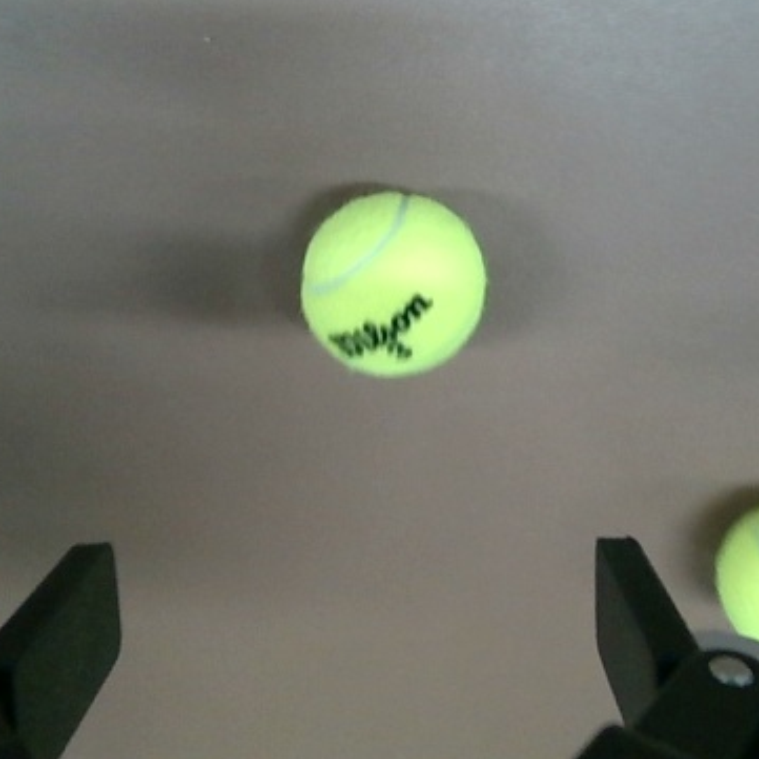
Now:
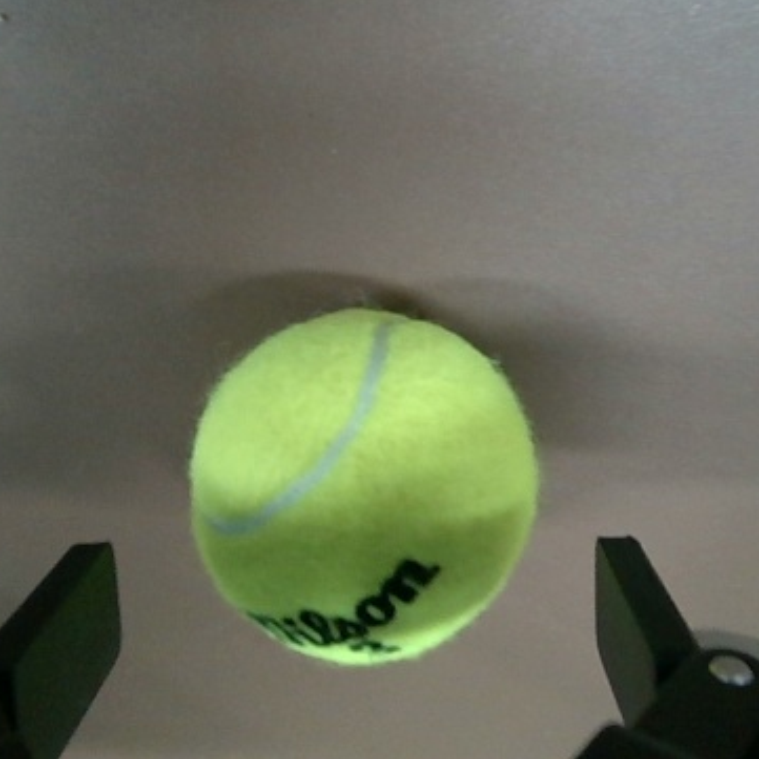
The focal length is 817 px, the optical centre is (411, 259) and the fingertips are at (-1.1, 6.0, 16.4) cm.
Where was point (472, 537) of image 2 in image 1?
[449, 293]
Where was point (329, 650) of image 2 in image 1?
[371, 357]
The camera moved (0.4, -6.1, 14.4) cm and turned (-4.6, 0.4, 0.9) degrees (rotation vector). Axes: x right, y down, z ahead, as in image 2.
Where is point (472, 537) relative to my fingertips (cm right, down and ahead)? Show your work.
In image 1: (449, 293)
Lens distortion: small
Without the rotation = (449, 293) rotated by (4.6, -0.4, -0.9) degrees = (443, 227)
Parallax in y = 227 - 537 = -310 px
Pixels from centre = 227 - 259 = -32 px
Depth = (focal length × move down - pixels from centre × move ahead) / parallax = (817 × (-6.1) - (-32) × 14.4) / (-310) = (-4983.7 - (-460.8)) / (-310) = -4522.9 / (-310) = 14.6 cm
Right of the camera = (x - centre x) × depth / focal length = (472 - 411) × 14.6 / 817 = 1.1 cm
Down from the camera = (y - centre y) × depth / focal length = (537 - 259) × 14.6 / 817 = 5.0 cm
From the fingertips = (right, down, depth) - fingertips = (1.1, 5.0, 14.6) - (-1.1, 6.0, 16.4) = (2.2, -1.0, -1.8) cm
Between the fingers? maybe
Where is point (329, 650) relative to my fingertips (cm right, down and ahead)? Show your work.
In image 1: (371, 357)
Lens distortion: small
Without the rotation = (371, 357) rotated by (4.6, -0.4, -0.9) degrees = (367, 292)
Parallax in y = 292 - 650 = -358 px
Pixels from centre = 292 - 259 = 33 px
Depth = (focal length × move down - pixels from centre × move ahead) / parallax = (817 × (-6.1) - 33 × 14.4) / (-358) = (-4983.7 - 475.2) / (-358) = -5458.9 / (-358) = 15.2 cm
Right of the camera = (x - centre x) × depth / focal length = (329 - 411) × 15.2 / 817 = -1.5 cm
Down from the camera = (y - centre y) × depth / focal length = (650 - 259) × 15.2 / 817 = 7.3 cm
From the fingertips = (right, down, depth) - fingertips = (-1.5, 7.3, 15.2) - (-1.1, 6.0, 16.4) = (-0.4, 1.3, -1.2) cm
Between the fingers? maybe
